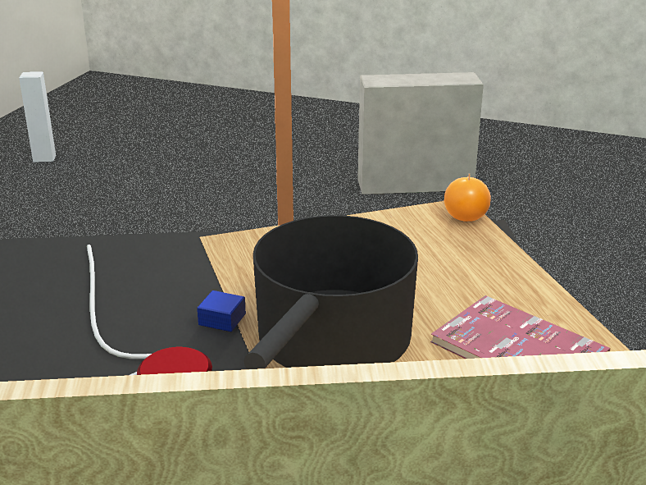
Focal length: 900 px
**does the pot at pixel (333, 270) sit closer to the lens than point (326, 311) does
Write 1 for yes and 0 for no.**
0

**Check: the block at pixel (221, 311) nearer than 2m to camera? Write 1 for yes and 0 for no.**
1

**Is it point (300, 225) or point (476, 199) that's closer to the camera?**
Point (300, 225)

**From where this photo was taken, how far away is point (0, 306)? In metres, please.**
1.204m

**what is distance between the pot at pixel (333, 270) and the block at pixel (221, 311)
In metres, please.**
0.169m

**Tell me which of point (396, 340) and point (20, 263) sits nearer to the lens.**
Point (396, 340)

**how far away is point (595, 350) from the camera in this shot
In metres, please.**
1.092m

